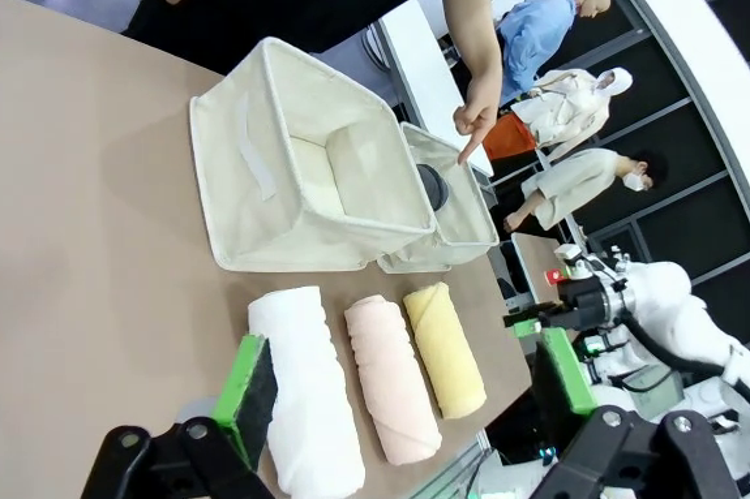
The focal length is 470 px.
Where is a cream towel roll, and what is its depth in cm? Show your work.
Position in the image: (394, 388)
Edge pixels: (362, 389), (420, 370)
Apparent size = sqrt((420 - 362)**2 + (389 - 370)**2) = 61 px
Physical size ~ 7.6 cm
Distance = focal length * physical size / apparent size = 470 * 7.6 / 61 = 58.6 cm
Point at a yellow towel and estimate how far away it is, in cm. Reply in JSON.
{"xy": [435, 323], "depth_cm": 71.0}
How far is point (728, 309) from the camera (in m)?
3.137
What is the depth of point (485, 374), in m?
0.901
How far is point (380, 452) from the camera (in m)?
0.538
